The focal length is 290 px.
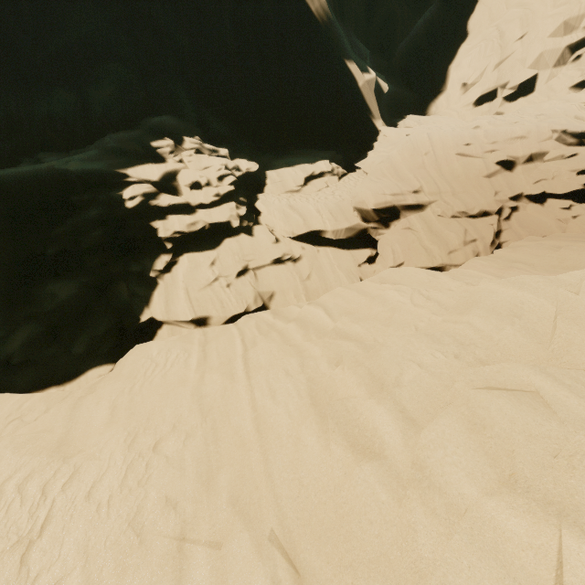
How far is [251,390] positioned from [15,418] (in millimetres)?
6857

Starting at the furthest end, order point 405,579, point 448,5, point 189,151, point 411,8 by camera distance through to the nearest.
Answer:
1. point 411,8
2. point 448,5
3. point 189,151
4. point 405,579

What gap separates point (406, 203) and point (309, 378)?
11.7 metres

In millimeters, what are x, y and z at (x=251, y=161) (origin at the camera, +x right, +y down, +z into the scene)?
(-2288, -7378, 16453)

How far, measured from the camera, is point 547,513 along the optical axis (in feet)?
6.28

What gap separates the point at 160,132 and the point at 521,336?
55.0 ft

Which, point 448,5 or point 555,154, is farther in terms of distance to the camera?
point 448,5

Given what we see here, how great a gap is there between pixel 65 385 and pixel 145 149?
1047cm

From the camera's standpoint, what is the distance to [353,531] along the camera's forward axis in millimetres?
2645

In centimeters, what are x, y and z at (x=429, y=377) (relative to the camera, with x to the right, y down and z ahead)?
(165, 103, 354)

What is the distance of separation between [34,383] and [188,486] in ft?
30.5

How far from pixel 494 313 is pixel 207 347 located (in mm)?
6221

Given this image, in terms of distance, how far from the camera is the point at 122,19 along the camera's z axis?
48.1 ft

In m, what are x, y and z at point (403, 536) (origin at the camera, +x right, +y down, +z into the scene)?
(0.88, 1.94, 2.33)

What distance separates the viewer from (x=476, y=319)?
13.5ft

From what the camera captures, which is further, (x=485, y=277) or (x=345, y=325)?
(x=485, y=277)

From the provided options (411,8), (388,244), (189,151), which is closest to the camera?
(388,244)

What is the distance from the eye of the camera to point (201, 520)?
3.78m

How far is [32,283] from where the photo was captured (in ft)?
37.9

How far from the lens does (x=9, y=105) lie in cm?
1302

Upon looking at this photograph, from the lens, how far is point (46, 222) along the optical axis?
11.9 meters

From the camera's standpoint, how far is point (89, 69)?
588 inches

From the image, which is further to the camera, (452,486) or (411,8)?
(411,8)
